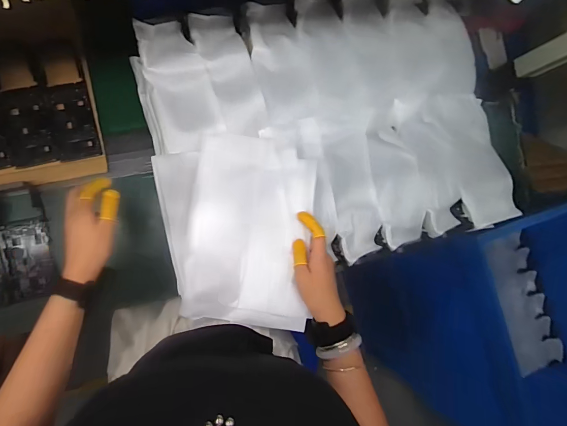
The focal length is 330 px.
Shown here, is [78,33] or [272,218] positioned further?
[78,33]

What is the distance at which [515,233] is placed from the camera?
122.2cm

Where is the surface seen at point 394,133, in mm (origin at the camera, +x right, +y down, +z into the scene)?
(195, -141, 606)

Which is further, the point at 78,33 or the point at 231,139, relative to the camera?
the point at 78,33

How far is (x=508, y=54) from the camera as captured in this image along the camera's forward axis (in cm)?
89.7

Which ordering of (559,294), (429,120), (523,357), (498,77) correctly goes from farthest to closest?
(559,294) > (523,357) > (498,77) > (429,120)

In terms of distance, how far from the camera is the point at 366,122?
576 millimetres

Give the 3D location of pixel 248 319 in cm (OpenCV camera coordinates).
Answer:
(-5.4, 16.2, 49.2)

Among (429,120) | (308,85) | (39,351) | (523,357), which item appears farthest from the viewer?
(523,357)

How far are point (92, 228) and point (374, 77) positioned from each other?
50.9 centimetres

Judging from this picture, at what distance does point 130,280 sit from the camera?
732 millimetres

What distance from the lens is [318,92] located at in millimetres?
553

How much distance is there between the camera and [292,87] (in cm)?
54.5

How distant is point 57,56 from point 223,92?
361 millimetres

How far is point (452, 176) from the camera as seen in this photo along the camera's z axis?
63.0cm

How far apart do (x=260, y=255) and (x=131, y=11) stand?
0.521 m

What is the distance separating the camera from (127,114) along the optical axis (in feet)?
2.063

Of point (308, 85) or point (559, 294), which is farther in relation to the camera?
point (559, 294)

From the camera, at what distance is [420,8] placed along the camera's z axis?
2.058 ft

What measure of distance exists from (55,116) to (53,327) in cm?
42.8

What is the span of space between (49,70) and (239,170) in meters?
0.447

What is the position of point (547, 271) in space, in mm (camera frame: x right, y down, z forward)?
(1058, 236, 1435)

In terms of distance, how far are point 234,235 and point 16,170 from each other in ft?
1.458
